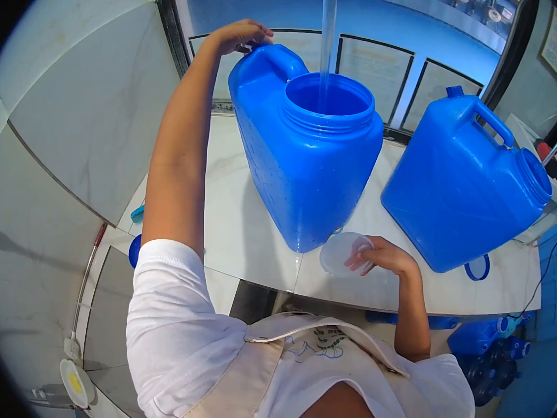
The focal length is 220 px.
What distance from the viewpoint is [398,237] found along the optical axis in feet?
1.806

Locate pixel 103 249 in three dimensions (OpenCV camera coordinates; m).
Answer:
(-0.653, 0.147, 0.588)

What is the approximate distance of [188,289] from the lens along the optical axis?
6.26 inches

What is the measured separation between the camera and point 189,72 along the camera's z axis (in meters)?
0.232

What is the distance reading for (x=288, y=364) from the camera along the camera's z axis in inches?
7.31

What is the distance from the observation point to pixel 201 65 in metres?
0.235

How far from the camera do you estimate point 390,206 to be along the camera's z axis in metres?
0.565

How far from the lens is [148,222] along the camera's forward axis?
0.599 feet

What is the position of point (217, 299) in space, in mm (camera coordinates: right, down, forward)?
(-165, 240, 520)

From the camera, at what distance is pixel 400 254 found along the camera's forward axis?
33.9cm

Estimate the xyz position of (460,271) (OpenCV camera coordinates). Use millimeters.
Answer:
(560, 197, 465)

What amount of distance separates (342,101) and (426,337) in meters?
0.440

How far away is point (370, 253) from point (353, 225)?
235 millimetres

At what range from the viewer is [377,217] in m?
0.592

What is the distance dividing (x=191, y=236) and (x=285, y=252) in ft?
1.319
